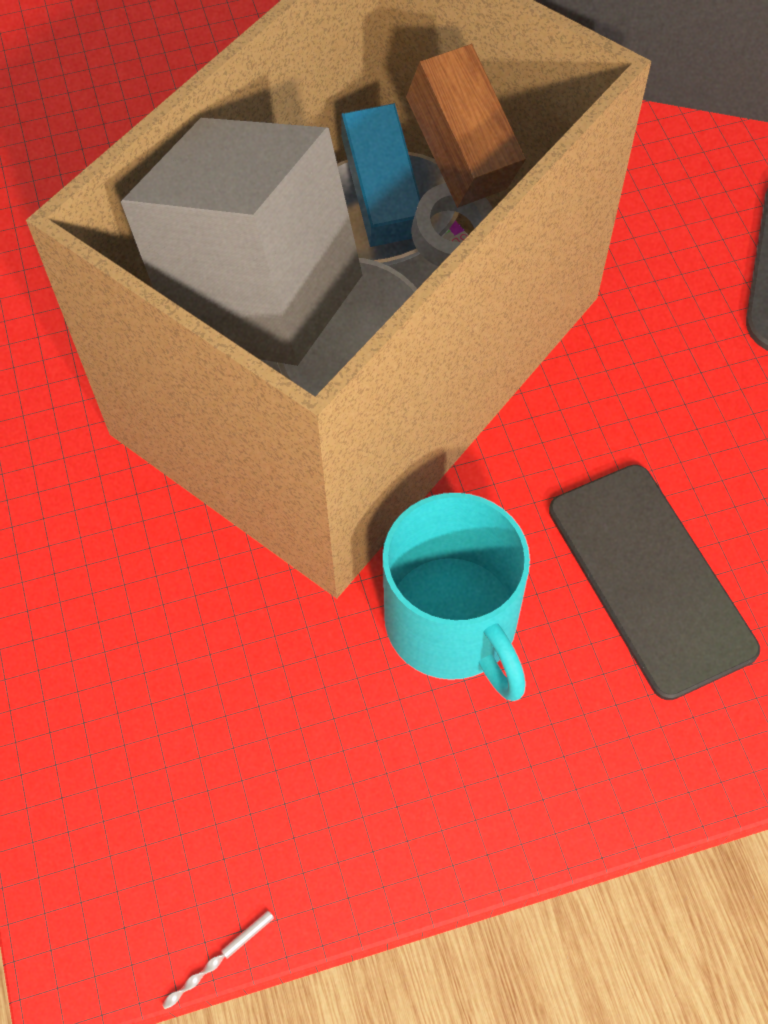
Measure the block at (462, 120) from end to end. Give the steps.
True span ~ 8.7 cm
Edge pixels: (433, 57), (495, 192)
Apparent span = sqrt((495 - 433)**2 + (192 - 57)**2) = 149 px
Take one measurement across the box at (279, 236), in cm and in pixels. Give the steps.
True span ~ 13.0 cm
Edge pixels: (165, 155), (352, 288)
Apparent span = sqrt((352 - 165)**2 + (288 - 155)**2) = 229 px
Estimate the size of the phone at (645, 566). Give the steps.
True span ~ 15.3 cm
Edge pixels: (595, 480), (714, 681)
Apparent span = sqrt((714 - 595)**2 + (681 - 480)**2) = 234 px
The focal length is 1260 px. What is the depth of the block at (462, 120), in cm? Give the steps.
Depth = focal length * true span / apparent span = 1260 * 8.7 / 149 = 73.6 cm
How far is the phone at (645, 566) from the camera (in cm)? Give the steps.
Depth = focal length * true span / apparent span = 1260 * 15.3 / 234 = 82.4 cm
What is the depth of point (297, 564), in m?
0.806
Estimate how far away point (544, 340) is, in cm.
86.3
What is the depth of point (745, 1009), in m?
1.375
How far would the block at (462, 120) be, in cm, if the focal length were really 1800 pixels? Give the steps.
Depth = focal length * true span / apparent span = 1800 * 8.7 / 149 = 105.1 cm
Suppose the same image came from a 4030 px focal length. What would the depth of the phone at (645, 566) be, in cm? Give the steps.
Depth = focal length * true span / apparent span = 4030 * 15.3 / 234 = 263.5 cm
